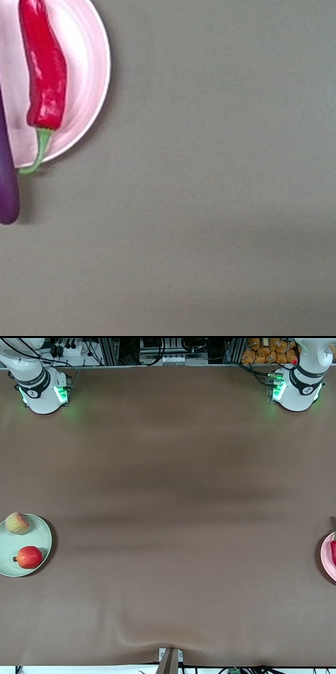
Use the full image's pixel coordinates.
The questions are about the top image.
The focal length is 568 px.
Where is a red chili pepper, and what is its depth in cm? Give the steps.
Pixel: (44, 61)
Endpoints: (29, 82), (66, 82)
Span in the image = 66 - 29 = 37 px
Real span ≈ 3.5 cm
Distance = focal length · real span / span in the image = 568 · 3.5 / 37 = 53.7 cm
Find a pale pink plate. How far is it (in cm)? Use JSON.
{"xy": [81, 40], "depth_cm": 55.5}
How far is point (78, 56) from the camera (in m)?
0.560
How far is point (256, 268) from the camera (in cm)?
58.8
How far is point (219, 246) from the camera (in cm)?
58.7
